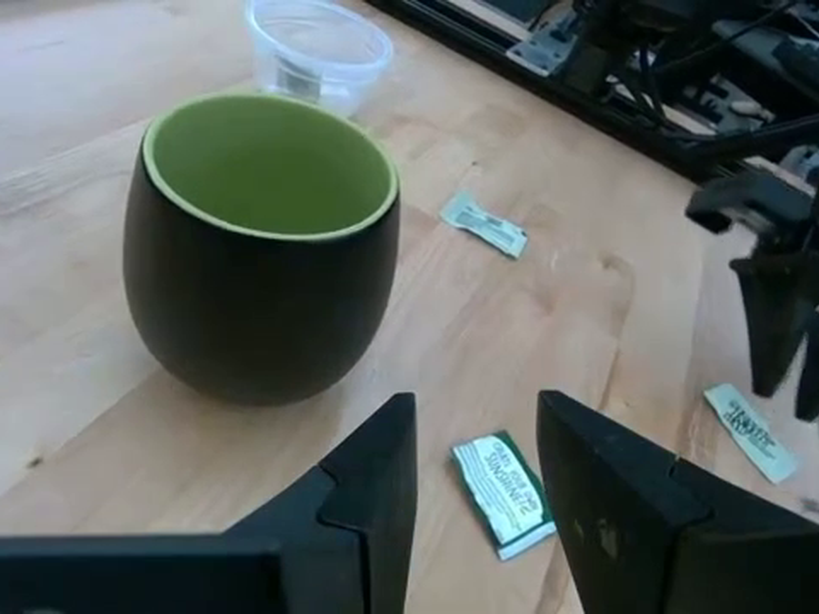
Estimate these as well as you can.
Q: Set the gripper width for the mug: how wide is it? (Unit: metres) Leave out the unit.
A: 0.094
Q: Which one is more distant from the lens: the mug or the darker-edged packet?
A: darker-edged packet
